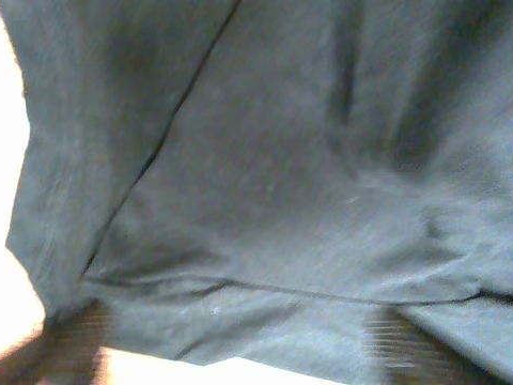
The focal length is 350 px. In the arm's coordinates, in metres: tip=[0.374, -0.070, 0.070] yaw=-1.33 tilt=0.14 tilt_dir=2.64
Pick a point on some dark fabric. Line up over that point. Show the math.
Dark fabric: pixel (304, 165)
Where the gripper would land: (259, 178)
Offset right in the picture ≈ 0.018 m
Offset up in the picture ≈ 0.008 m
Picture right, in the arm's axes = (cos(yaw), sin(yaw)) = (cos(-1.33), sin(-1.33)) = (0.238, -0.971)
Picture up, in the arm's axes = (-sin(yaw), cos(yaw)) = (0.971, 0.238)
Move = offset right × picture right + offset up × picture up = 0.018 × (0.238, -0.971) + 0.008 × (0.971, 0.238) = (0.012, -0.016) m
Target = tip + move = (0.374, -0.070) + (0.012, -0.016) = (0.386, -0.086) m
Distance to move = √(0.012² + (-0.016)²) = 0.02000 m
Lined up already (within 0.02 m)? 0.02000 ≥ 0.02, so no
